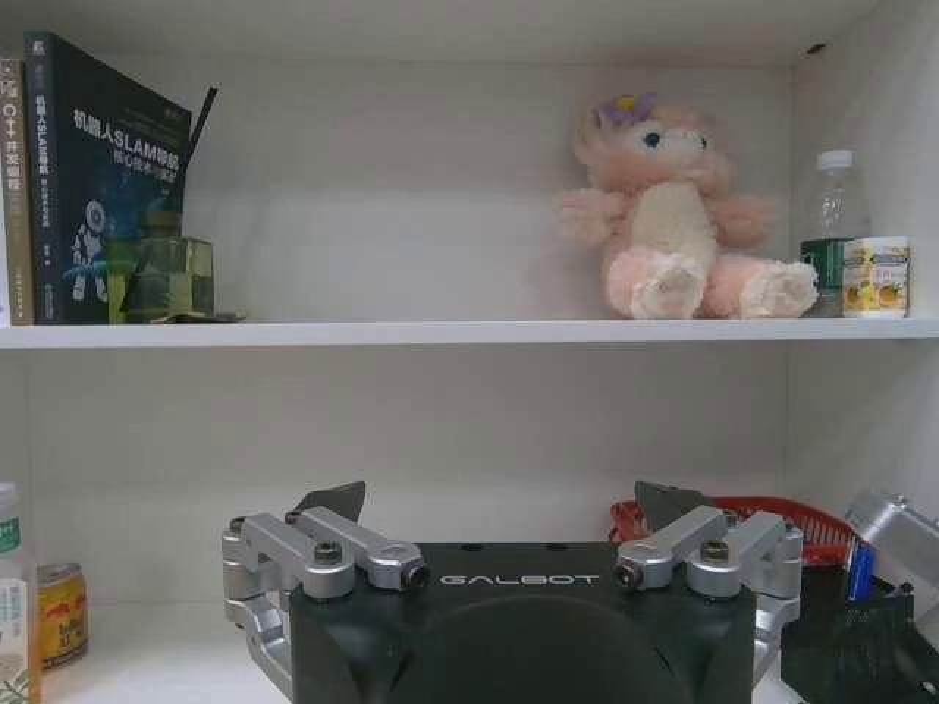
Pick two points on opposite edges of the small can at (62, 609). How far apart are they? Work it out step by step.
Real size ≈ 9.6 cm
Endpoints: (61, 565), (64, 663)
Size in pixels = √((64 − 61)² + (663 − 565)²) = 98 px
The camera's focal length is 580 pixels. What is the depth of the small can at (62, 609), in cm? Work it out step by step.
Distance from the camera = focal length × real size ÷ size in pixels = 580 × 9.6 ÷ 98 = 56.8 cm
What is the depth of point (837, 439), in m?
0.665
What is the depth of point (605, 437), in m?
0.745
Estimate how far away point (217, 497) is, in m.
0.718
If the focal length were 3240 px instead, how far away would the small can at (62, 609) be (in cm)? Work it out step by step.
Distance from the camera = focal length × real size ÷ size in pixels = 3240 × 9.6 ÷ 98 = 317.4 cm
